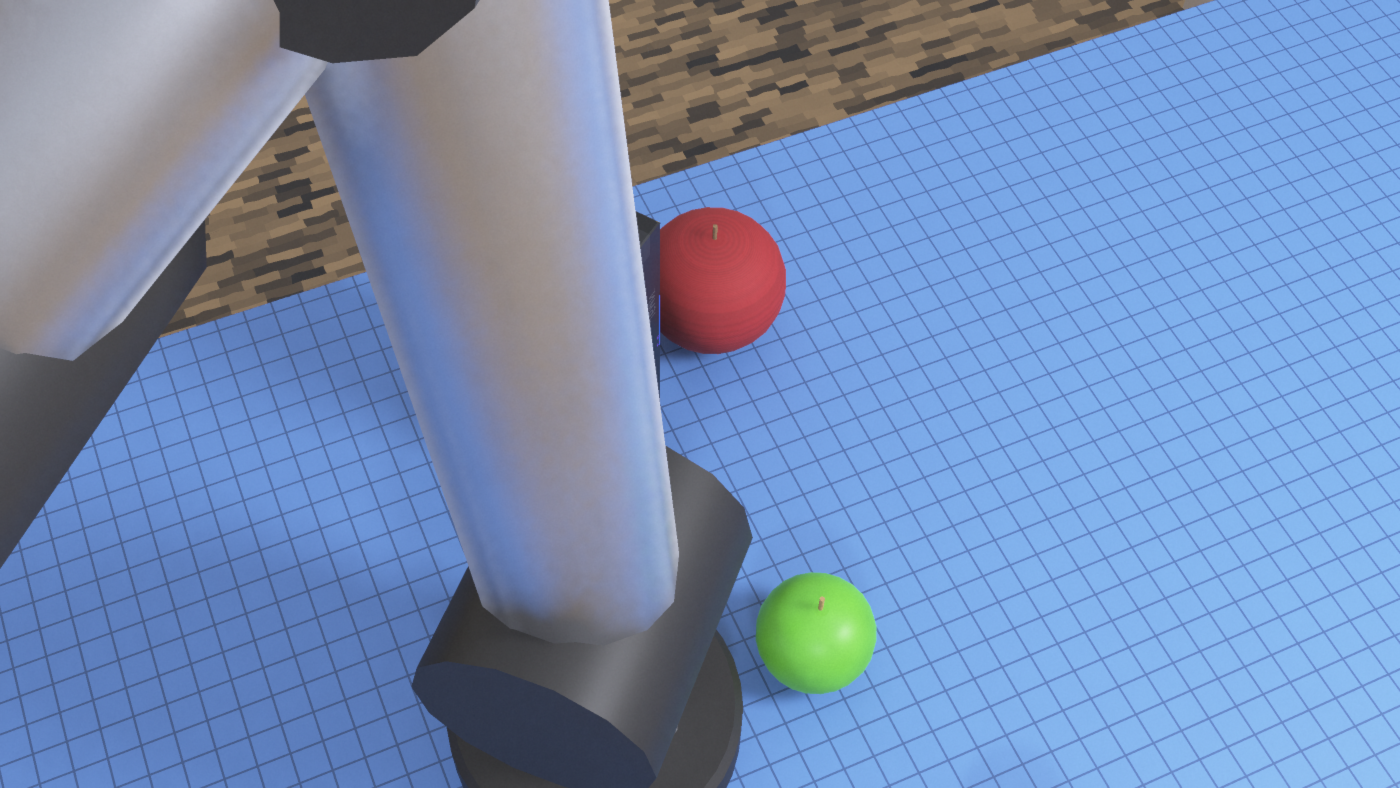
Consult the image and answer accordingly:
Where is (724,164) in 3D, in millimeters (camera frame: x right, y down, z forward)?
(15, -143, 1012)

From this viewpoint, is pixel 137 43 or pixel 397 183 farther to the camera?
pixel 397 183

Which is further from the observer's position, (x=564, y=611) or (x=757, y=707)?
(x=757, y=707)

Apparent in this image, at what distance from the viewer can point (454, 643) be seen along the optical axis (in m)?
0.64

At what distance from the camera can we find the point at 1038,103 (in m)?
1.05

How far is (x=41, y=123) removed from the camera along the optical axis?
0.36 m

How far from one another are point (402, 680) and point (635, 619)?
0.760 feet

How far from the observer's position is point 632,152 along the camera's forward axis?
2.25 m

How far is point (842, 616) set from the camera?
2.574ft

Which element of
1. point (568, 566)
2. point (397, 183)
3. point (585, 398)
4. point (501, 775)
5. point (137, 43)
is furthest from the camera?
point (501, 775)

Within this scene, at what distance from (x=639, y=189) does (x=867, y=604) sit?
0.33 m

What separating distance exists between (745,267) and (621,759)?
31.7 centimetres

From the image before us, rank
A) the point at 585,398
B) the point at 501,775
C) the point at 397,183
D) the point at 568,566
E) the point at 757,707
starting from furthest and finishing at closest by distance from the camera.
the point at 757,707 → the point at 501,775 → the point at 568,566 → the point at 585,398 → the point at 397,183

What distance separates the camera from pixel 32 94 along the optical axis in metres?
0.35

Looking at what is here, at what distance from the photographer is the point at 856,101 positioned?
230.8 centimetres

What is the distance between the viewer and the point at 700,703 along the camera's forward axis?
779 millimetres

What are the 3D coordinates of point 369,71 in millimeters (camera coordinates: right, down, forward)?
(-78, -76, 385)

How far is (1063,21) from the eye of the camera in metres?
2.41

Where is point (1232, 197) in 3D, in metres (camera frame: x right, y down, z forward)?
(0.329, -0.122, 1.007)

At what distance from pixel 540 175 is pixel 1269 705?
56.0cm

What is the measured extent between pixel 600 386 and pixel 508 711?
0.20 metres

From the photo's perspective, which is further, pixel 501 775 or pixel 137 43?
pixel 501 775

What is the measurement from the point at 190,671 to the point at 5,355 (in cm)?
45.8
